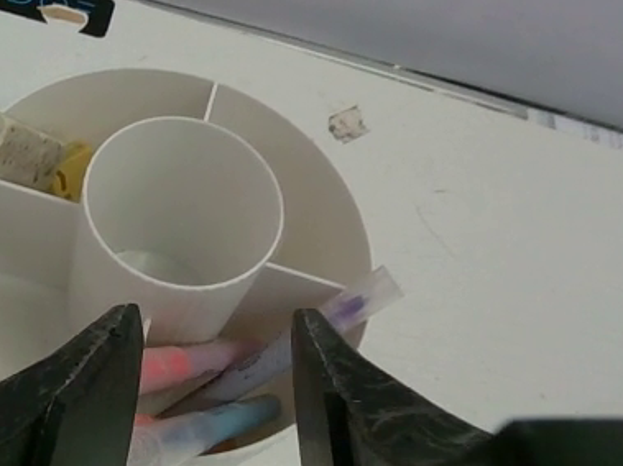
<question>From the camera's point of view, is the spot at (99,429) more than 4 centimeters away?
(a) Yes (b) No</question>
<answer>(a)</answer>
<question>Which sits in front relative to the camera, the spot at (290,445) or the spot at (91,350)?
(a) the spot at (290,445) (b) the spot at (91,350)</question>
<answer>(a)</answer>
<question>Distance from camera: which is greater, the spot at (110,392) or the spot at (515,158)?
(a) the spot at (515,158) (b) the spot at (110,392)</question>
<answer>(a)</answer>
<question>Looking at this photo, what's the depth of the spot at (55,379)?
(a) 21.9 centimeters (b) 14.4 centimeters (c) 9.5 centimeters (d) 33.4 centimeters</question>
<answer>(c)</answer>
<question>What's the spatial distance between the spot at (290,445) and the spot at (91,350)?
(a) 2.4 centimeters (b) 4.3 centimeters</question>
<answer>(b)</answer>
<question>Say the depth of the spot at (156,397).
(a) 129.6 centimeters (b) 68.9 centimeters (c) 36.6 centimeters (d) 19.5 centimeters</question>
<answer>(d)</answer>
